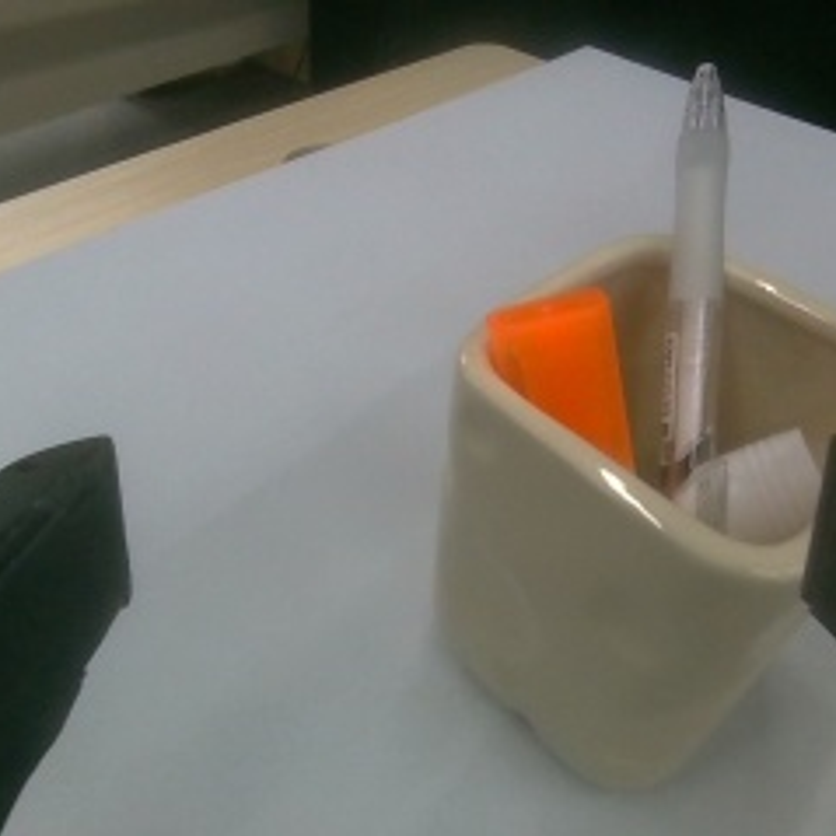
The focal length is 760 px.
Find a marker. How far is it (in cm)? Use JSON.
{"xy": [564, 372], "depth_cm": 14.7}
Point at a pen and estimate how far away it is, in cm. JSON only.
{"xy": [697, 264], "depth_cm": 16.7}
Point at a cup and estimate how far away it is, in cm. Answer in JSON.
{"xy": [624, 613], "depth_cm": 14.4}
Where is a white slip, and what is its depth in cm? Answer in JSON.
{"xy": [767, 484], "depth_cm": 17.0}
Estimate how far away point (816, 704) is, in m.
0.217
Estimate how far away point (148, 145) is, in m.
1.837
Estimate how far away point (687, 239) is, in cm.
16.8
